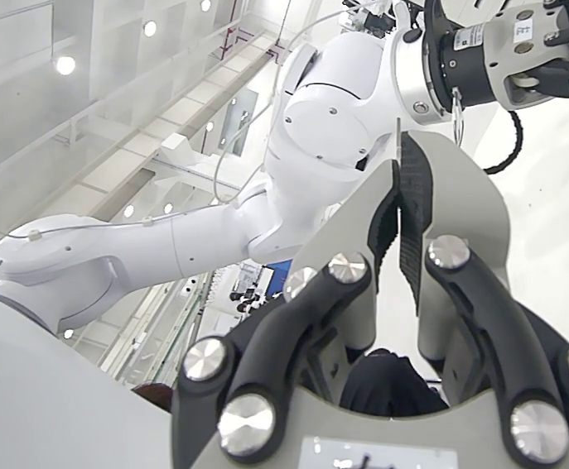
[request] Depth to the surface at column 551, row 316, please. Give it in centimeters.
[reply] Approx. 29.5 centimeters
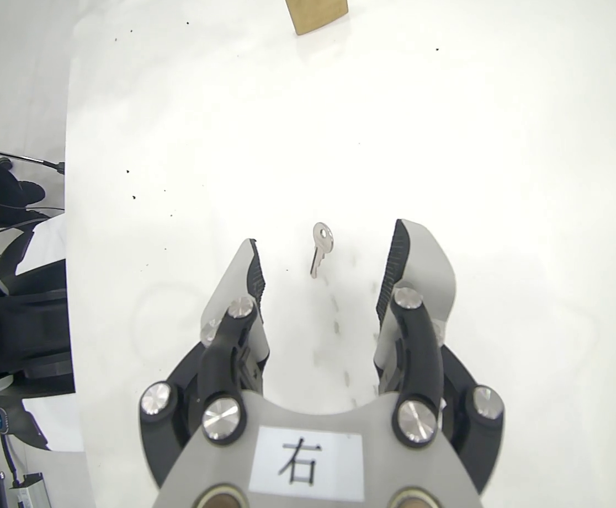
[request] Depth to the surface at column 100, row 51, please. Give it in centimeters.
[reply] Approx. 25.8 centimeters
